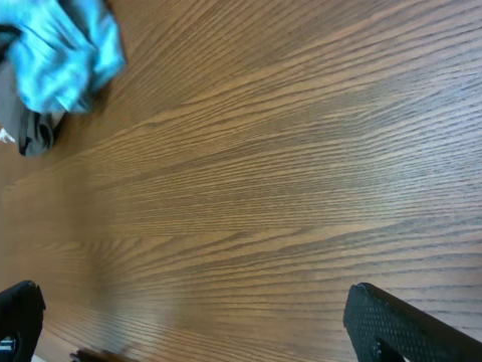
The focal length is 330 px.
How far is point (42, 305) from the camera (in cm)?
9.6
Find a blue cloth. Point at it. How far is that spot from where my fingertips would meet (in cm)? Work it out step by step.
Where the fingertips would meet: pixel (193, 299), depth ≈ 9.5 cm
Blue cloth: pixel (66, 56), depth ≈ 47.7 cm
Forward = object depth - fingertip depth = 47.7 - 9.5 = 38.2 cm
Right of the fingertips ≈ -18.7 cm
Down from the fingertips ≈ -21.5 cm
Total distance = sqrt(forward^2 + right^2 + down^2) = sqrt(38.2^2 + (-18.7)^2 + (-21.5)^2) = 47.7 cm
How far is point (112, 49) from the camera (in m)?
0.49
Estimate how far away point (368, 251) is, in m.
0.26
